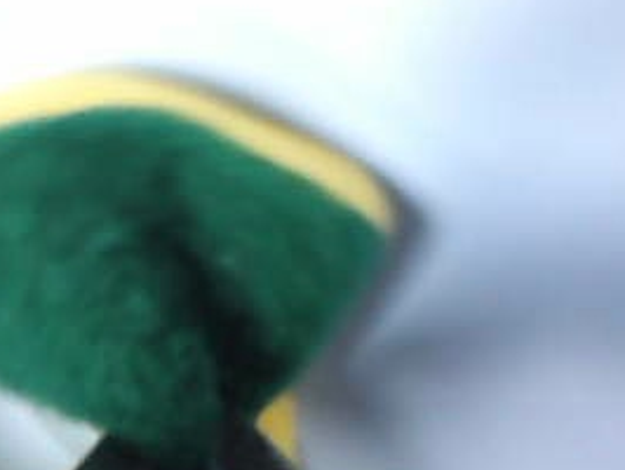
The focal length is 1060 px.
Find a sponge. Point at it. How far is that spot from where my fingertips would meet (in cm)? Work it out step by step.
Where the fingertips would meet: at (177, 433), depth ~ 13.4 cm
Sponge: at (130, 245), depth ~ 15.9 cm
Ahead = object depth - fingertip depth = 15.9 - 13.4 = 2.5 cm
Right of the fingertips ~ -0.7 cm
Down from the fingertips ~ -2.3 cm
Distance = sqrt(ahead**2 + right**2 + down**2) = sqrt(2.5**2 + (-0.7)**2 + (-2.3)**2) = 3.5 cm
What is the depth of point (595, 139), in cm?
16.7
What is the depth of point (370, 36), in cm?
17.1
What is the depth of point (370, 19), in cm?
17.0
